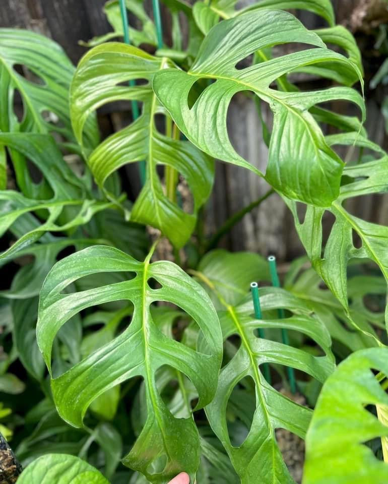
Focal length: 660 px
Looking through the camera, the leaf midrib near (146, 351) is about 70 cm away.
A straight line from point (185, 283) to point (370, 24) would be 58 cm long.
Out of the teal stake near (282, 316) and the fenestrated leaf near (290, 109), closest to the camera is the fenestrated leaf.
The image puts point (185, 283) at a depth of 73 cm.
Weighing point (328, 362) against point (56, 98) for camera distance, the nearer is point (328, 362).
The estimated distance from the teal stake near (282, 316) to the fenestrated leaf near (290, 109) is 32 cm.
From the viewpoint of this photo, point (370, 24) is 105 cm away.
